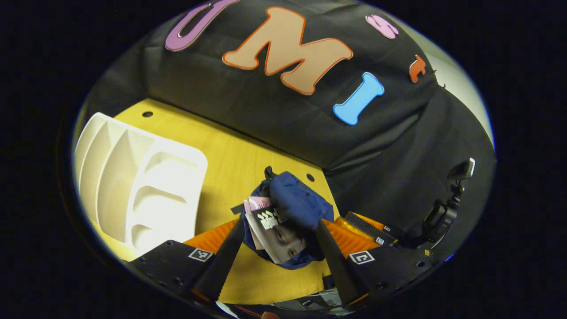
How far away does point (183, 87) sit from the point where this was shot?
~368 mm
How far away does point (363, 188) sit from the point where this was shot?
~731 mm
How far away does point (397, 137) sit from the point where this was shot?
~560 mm
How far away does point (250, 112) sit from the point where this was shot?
~501 mm
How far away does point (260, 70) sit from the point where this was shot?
~348 mm
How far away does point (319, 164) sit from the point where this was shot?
~787 mm
